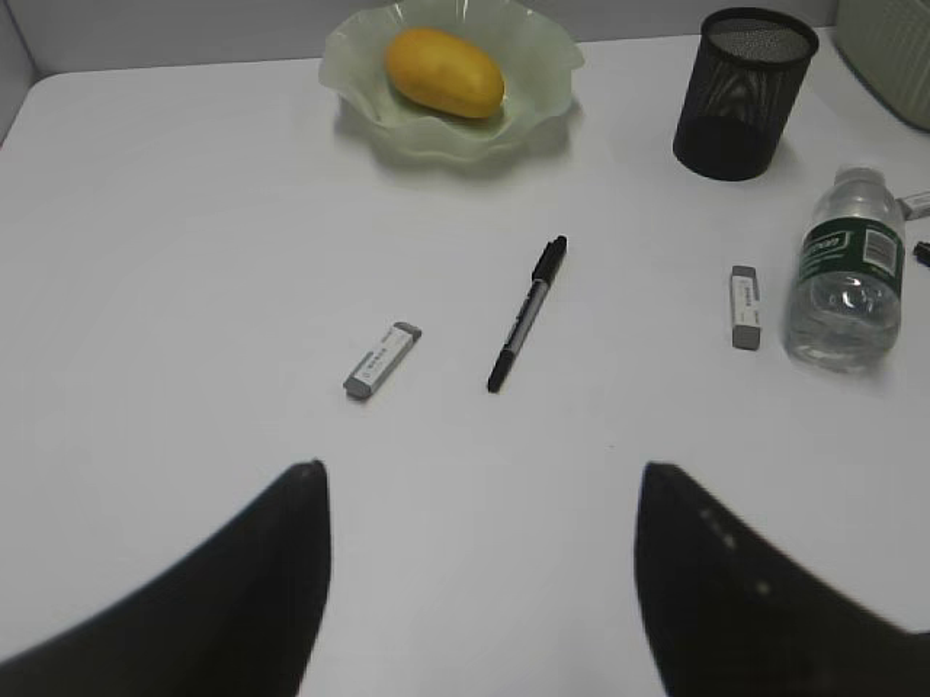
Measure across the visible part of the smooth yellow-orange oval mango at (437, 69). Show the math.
True span ≈ 10.3 cm
Edge pixels: (387, 53), (503, 91)
Span in pixels = √((503 − 387)² + (91 − 53)²) = 122 px
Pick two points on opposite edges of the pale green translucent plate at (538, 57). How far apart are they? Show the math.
True span ≈ 19.7 cm
Edge pixels: (320, 79), (570, 79)
Span in pixels = 570 − 320 = 250 px
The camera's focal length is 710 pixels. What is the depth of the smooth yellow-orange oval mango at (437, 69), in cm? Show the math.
Distance from the camera = focal length × true span ÷ span in pixels = 710 × 10.3 ÷ 122 = 59.9 cm
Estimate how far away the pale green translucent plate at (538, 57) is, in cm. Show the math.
Distance from the camera = focal length × true span ÷ span in pixels = 710 × 19.7 ÷ 250 = 55.9 cm
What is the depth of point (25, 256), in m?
0.50
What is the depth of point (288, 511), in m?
0.10
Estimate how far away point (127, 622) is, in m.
0.07
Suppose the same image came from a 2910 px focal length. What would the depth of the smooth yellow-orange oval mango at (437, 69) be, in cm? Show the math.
Distance from the camera = focal length × true span ÷ span in pixels = 2910 × 10.3 ÷ 122 = 245.7 cm
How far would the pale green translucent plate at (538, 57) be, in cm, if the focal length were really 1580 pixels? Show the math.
Distance from the camera = focal length × true span ÷ span in pixels = 1580 × 19.7 ÷ 250 = 124.5 cm
